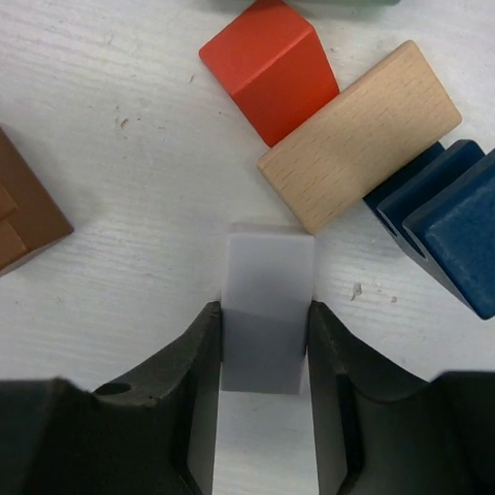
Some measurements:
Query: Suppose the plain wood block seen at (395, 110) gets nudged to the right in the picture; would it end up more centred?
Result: no
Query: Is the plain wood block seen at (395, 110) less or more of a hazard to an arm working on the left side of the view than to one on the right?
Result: less
